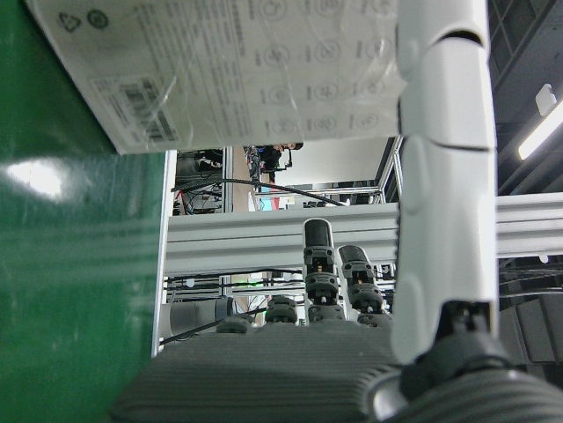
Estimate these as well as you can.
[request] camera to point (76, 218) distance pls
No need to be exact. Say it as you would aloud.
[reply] one hundred sixty-five millimetres
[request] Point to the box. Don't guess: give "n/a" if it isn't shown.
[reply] (238, 62)
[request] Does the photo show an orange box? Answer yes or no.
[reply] no
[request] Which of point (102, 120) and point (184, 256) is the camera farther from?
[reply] point (184, 256)
